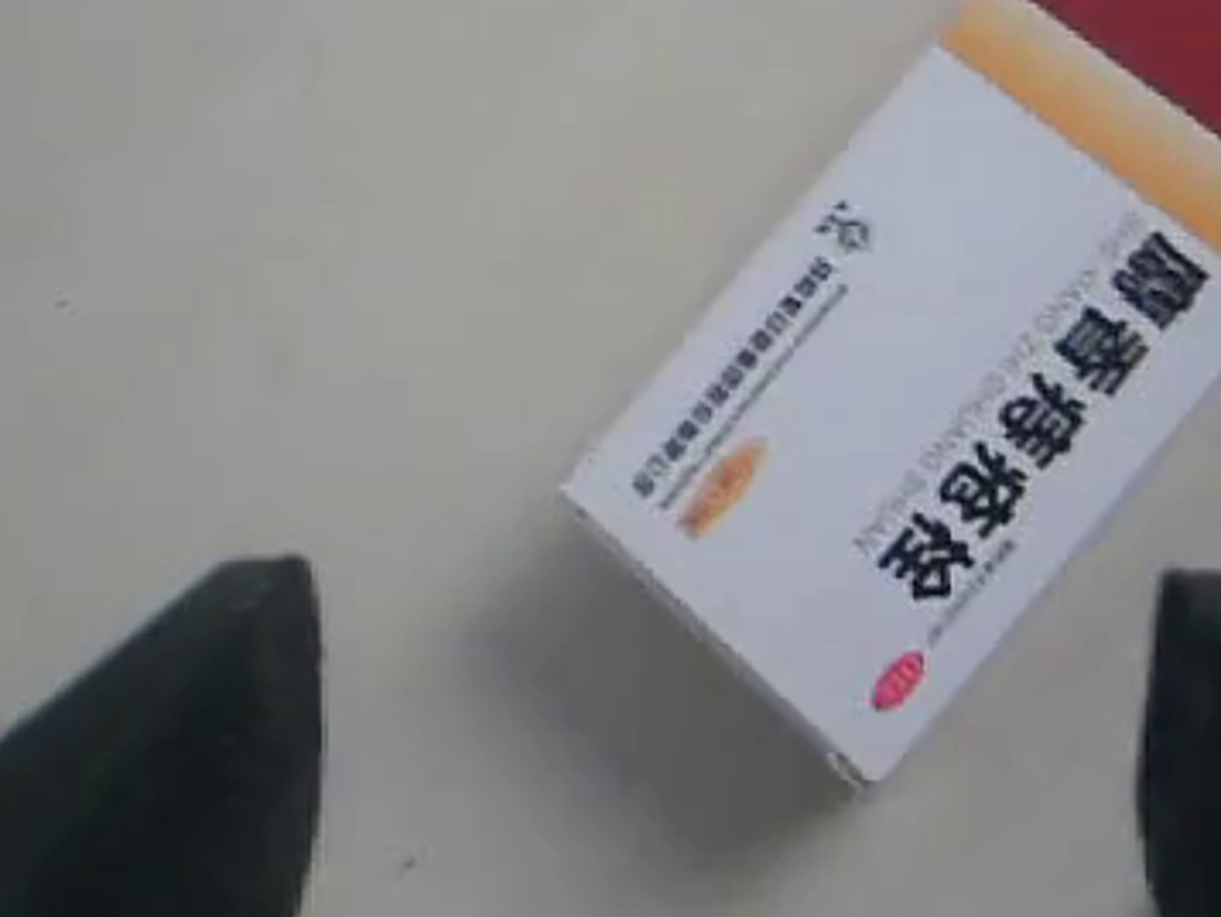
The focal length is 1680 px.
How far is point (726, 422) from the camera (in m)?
0.23
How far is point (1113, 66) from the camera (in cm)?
23.0
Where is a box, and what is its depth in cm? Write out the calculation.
Pixel: (1014, 319)
Edge pixels: (847, 144), (1178, 426)
Apparent size = sqrt((1178 - 847)**2 + (426 - 144)**2) = 435 px
Actual size ~ 5.9 cm
Distance from the camera = focal length * actual size / apparent size = 1680 * 5.9 / 435 = 22.8 cm
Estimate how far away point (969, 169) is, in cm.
23.2
